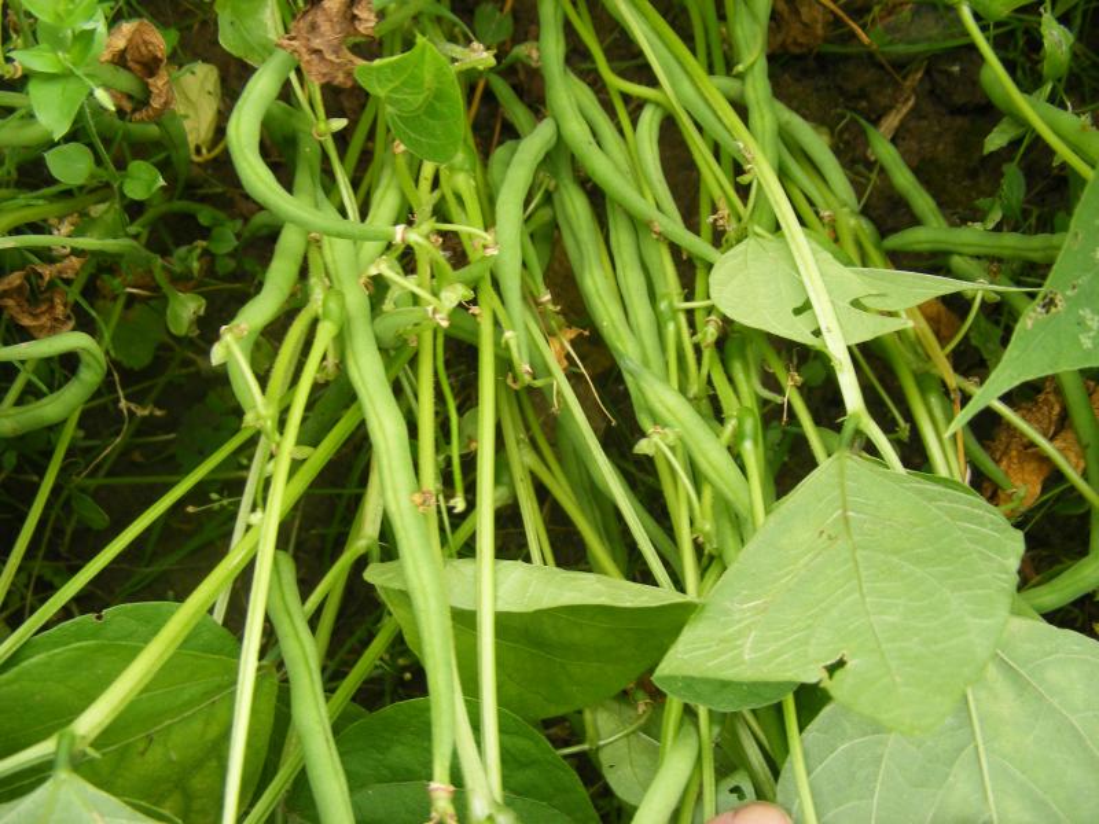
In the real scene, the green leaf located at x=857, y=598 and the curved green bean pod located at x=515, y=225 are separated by 0.16 meters, point to point.
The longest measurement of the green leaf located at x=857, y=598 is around 0.09 meters.
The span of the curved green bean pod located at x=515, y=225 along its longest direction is 0.07 meters.
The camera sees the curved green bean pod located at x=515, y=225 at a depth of 0.52 meters.
